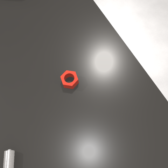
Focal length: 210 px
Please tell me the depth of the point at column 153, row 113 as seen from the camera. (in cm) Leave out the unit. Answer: 24.3
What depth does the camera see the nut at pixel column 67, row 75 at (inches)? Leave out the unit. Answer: 10.3
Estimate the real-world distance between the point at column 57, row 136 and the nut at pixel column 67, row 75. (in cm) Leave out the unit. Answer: 7.4
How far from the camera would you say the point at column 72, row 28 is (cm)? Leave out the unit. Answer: 29.6
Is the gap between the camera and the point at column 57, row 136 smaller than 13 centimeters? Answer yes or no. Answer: No
